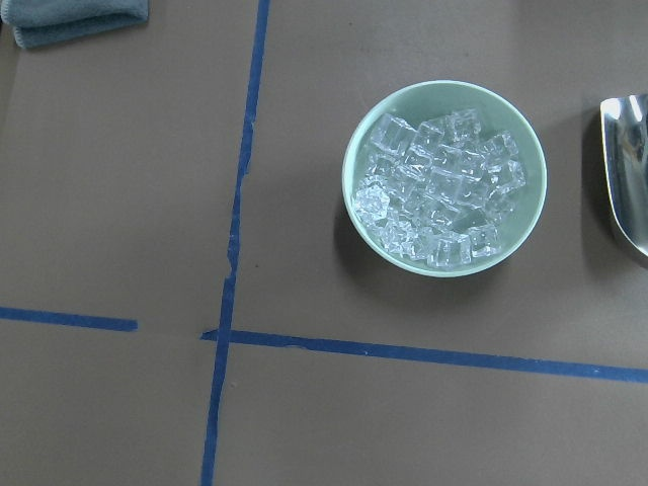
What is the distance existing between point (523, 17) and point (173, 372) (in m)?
0.406

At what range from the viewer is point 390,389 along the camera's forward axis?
359 mm

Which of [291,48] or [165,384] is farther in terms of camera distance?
[291,48]

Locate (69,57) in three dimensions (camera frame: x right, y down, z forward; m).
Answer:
(-0.227, -0.163, 0.413)

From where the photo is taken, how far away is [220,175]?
0.389 m

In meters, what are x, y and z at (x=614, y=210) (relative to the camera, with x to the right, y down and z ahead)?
(0.201, -0.022, 0.325)

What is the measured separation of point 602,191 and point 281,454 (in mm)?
321

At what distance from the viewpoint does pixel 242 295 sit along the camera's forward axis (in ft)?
1.235

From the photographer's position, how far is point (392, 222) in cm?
33.6

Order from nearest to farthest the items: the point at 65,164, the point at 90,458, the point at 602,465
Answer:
the point at 602,465 → the point at 90,458 → the point at 65,164

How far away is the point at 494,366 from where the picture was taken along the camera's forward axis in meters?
0.355

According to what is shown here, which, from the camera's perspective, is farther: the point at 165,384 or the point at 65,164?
the point at 65,164

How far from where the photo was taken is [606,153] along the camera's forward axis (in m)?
0.346

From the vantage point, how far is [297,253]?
37.7cm

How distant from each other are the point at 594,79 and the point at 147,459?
0.466 metres

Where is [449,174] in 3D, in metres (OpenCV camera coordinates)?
(0.090, -0.049, 0.342)

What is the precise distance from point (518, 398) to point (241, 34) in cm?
37.0

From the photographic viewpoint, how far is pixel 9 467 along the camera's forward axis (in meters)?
0.376

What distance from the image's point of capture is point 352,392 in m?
0.361

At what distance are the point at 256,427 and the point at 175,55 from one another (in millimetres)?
318

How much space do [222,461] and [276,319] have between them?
116 mm

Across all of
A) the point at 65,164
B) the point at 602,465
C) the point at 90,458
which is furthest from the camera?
the point at 65,164

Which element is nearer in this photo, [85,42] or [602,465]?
[602,465]
